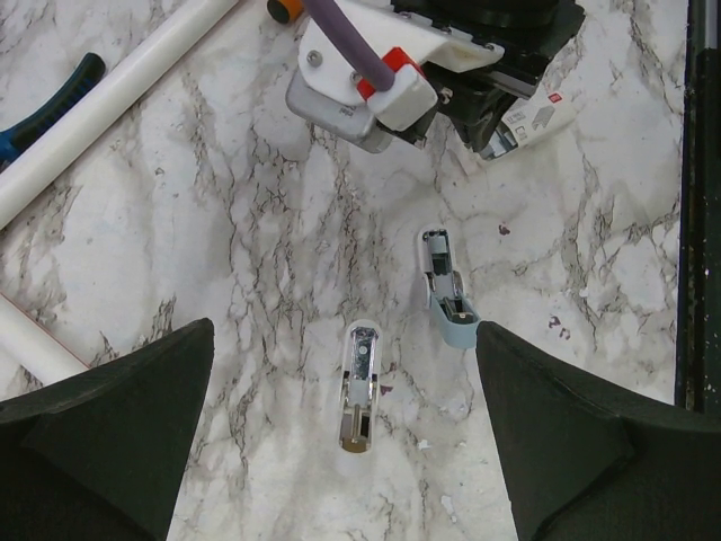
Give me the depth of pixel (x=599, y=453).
7.3 cm.
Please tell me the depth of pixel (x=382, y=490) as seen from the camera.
30.2 cm.
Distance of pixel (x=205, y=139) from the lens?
35.8 cm.
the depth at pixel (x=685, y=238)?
34.8 cm.
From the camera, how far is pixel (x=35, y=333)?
30.0 cm.
